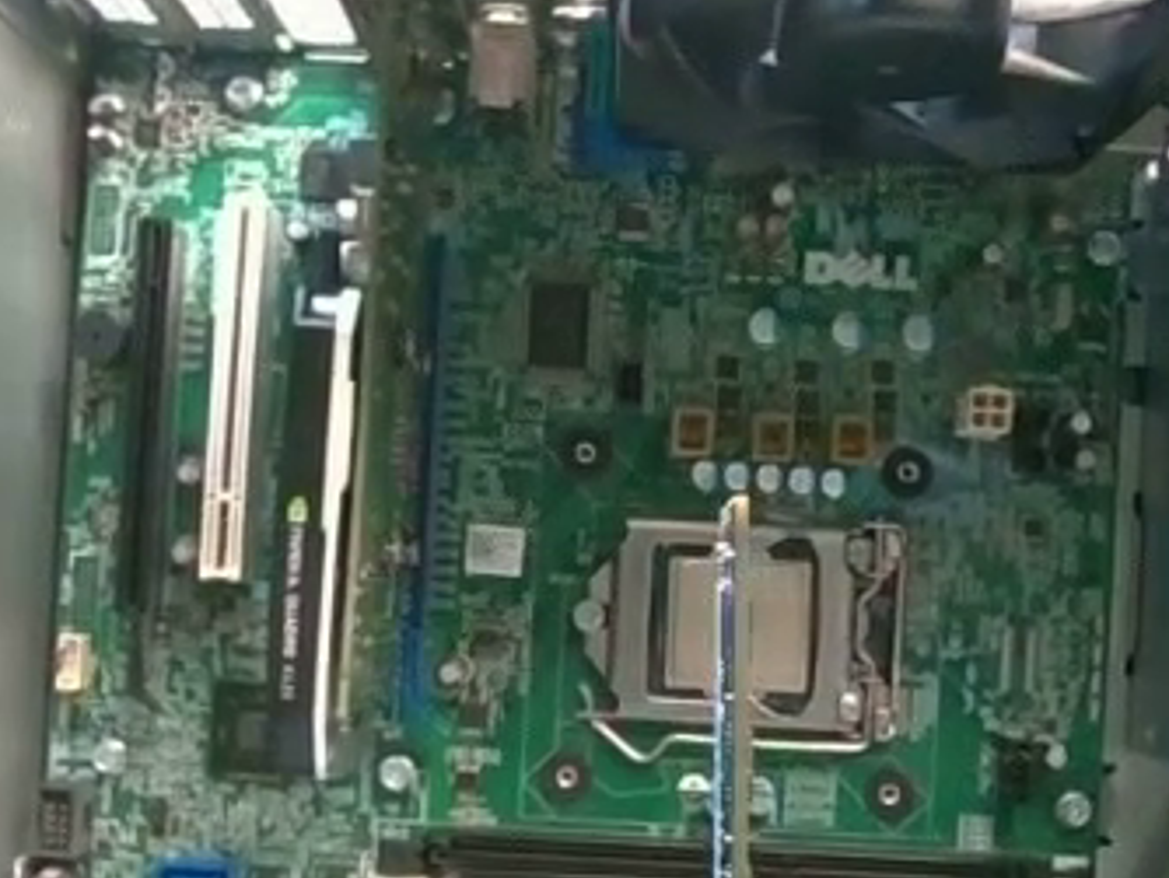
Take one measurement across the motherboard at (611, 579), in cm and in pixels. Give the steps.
Real size ≈ 24.4 cm
Opposite edges: (60, 551), (1109, 605)
Apparent size = √((1109 − 60)² + (605 − 551)²) = 1050 px
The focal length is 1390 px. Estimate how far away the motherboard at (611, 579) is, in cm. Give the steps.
Depth = focal length × real size ÷ apparent size = 1390 × 24.4 ÷ 1050 = 32.3 cm
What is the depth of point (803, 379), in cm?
32.3
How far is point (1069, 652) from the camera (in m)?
0.325
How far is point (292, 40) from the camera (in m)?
0.317
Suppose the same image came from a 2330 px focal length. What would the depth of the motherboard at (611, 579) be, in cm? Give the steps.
Depth = focal length × real size ÷ apparent size = 2330 × 24.4 ÷ 1050 = 54.1 cm
